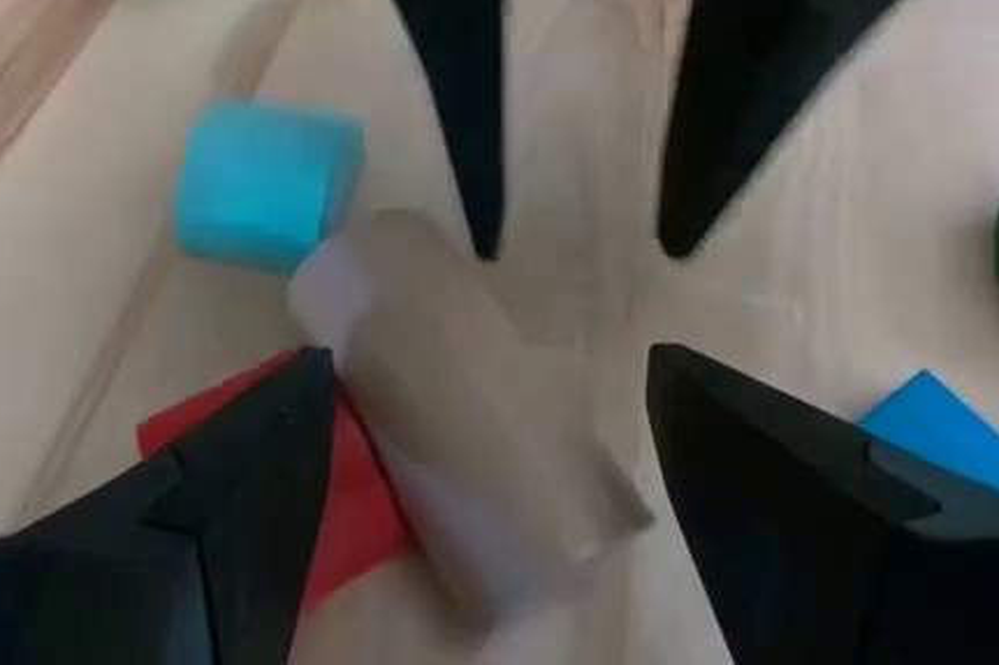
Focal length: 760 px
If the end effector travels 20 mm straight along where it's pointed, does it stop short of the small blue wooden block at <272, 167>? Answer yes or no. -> Yes.
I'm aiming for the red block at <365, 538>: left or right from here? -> left
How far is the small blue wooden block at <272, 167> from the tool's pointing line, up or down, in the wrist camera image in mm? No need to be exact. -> up 20
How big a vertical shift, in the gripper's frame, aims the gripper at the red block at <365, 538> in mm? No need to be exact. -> down 23
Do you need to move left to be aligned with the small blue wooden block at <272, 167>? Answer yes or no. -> Yes.
